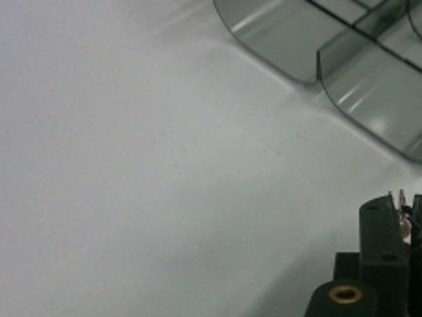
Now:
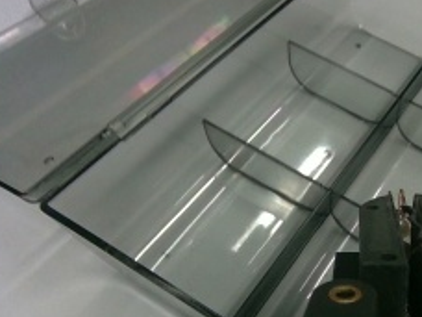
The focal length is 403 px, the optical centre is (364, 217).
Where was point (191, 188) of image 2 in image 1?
out of view
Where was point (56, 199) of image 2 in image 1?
out of view
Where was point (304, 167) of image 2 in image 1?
out of view
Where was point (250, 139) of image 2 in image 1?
out of view
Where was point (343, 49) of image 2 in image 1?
out of view
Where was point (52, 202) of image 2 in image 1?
out of view
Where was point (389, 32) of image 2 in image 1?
out of view
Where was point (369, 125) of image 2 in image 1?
out of view
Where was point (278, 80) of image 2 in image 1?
out of view
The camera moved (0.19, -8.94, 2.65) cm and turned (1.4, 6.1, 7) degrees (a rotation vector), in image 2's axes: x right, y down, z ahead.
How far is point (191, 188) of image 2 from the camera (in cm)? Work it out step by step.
Match in image 1: out of view, so can't triangulate
Estimated depth: about 17.1 cm
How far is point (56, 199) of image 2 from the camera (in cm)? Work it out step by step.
Match in image 1: out of view, so can't triangulate
Estimated depth: about 11.6 cm
